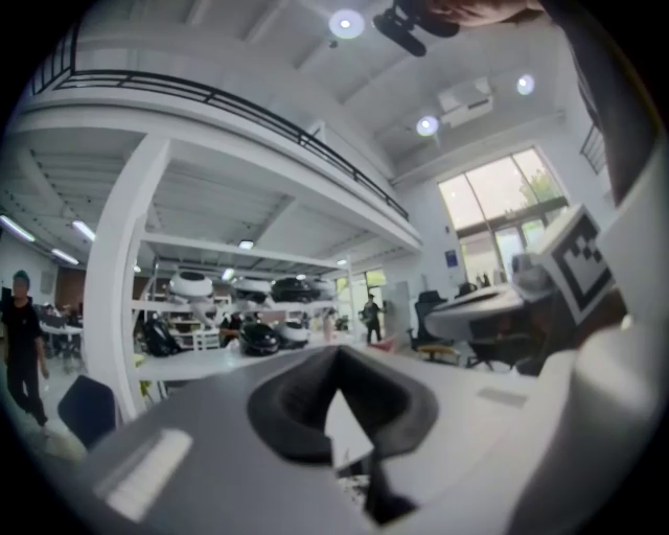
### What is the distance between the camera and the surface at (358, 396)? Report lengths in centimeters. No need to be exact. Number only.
8

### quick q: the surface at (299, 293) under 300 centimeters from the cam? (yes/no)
Yes.

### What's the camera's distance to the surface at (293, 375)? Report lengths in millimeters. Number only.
64

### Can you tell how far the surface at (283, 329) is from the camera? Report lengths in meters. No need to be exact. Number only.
1.28

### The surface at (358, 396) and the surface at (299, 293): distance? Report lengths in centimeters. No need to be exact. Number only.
130

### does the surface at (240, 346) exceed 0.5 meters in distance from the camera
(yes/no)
Yes.

